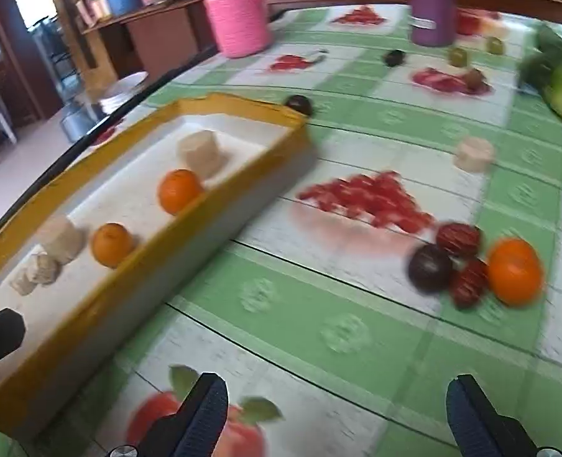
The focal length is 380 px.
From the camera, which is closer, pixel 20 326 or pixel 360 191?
pixel 20 326

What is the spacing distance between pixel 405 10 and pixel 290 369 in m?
0.567

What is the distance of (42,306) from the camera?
25.7 cm

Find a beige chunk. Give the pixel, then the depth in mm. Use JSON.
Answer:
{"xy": [473, 153], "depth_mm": 245}

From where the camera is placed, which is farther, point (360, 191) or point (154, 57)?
point (154, 57)

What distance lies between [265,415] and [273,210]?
0.141 m

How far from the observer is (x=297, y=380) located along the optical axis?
6.95 inches

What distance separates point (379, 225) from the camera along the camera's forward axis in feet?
0.772

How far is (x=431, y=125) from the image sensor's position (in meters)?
0.302

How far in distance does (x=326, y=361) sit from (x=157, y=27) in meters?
1.691

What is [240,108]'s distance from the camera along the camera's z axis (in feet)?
1.030

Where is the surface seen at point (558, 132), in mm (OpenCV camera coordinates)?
(244, -97, 271)

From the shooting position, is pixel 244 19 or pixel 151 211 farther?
pixel 244 19

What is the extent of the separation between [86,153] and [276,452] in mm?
408

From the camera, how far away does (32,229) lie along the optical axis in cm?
30.8

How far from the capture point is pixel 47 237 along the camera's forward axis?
0.880ft

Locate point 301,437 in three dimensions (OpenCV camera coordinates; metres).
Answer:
(0.007, 0.095, 0.156)

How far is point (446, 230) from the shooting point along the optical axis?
0.201 metres
